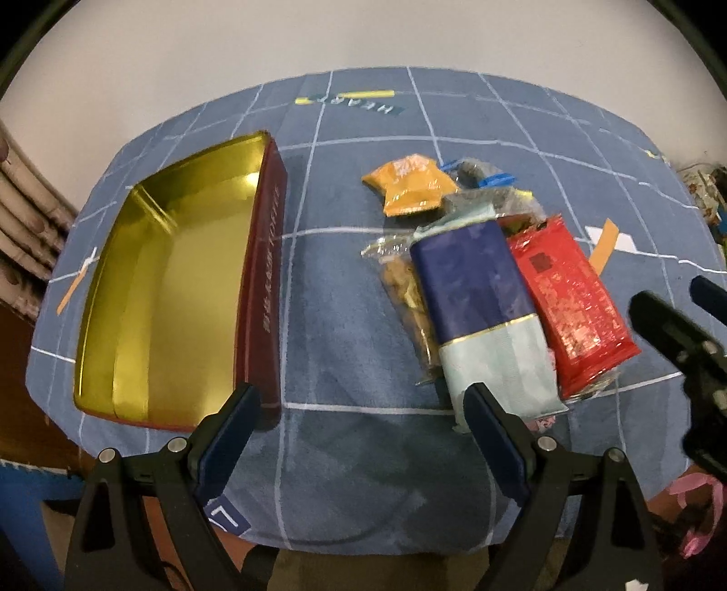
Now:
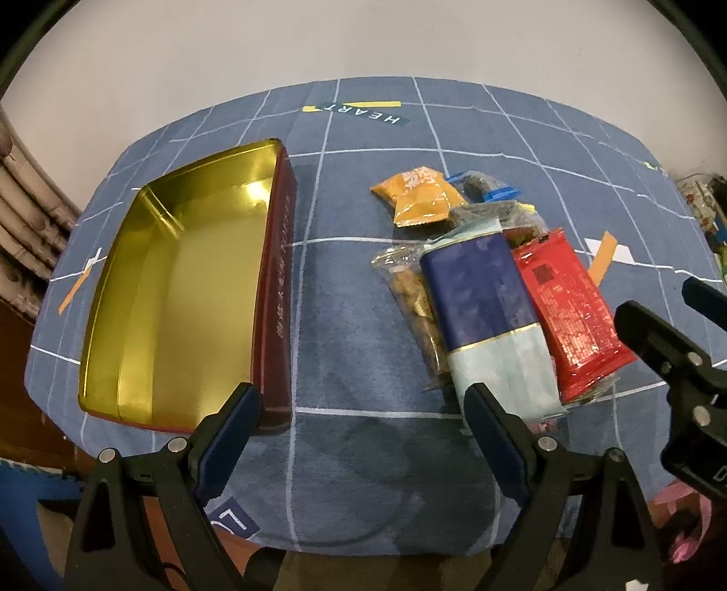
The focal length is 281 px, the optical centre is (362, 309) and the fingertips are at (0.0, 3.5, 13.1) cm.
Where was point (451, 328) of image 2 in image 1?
[442, 319]
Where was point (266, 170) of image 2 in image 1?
[255, 163]
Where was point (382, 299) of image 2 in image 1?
[372, 290]
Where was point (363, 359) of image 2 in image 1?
[352, 352]
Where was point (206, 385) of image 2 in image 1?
[201, 383]
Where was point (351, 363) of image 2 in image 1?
[339, 357]
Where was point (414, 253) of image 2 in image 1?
[405, 243]
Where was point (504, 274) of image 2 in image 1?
[498, 263]
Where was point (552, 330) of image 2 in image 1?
[551, 321]
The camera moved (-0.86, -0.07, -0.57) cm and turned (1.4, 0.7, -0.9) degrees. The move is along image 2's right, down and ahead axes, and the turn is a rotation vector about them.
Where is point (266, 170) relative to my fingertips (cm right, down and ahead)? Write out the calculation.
In image 1: (255, 163)
Lens distortion: too large to triangulate
Depth: about 24.2 cm
Right of the camera: about -9.5 cm
Down from the camera: about -13.7 cm
Offset = (right, down, depth) - fingertips = (-9.5, -13.7, 24.2) - (0.0, 3.5, 13.1) = (-9.5, -17.2, 11.1) cm
Would the fingertips close on that exact spot? no
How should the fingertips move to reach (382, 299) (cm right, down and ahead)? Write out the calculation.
In image 1: (372, 290)
Lens distortion: small
Corrected for the turn = (372, 290) rotated by (-1.4, -0.7, 0.9) degrees = (369, 297)
Disparity in x = 369 - 382 = -13 px
Pixels from centre = 369 - 362 = 7 px
Depth = (focal length * move right - pixels from centre * move ahead) / disparity = (281 * (-0.86) - 7 * (-0.57)) / (-13) = (-241.66 - (-3.99)) / (-13) = -237.67 / (-13) = 18.3 cm
Right of the camera = (x - centre x) * depth / focal length = (382 - 362) * 18.3 / 281 = 1.3 cm
Down from the camera = (y - centre y) * depth / focal length = (299 - 309) * 18.3 / 281 = -0.7 cm
Offset = (right, down, depth) - fingertips = (1.3, -0.7, 18.3) - (0.0, 3.5, 13.1) = (1.3, -4.2, 5.2) cm
Would the fingertips close on that exact spot? no
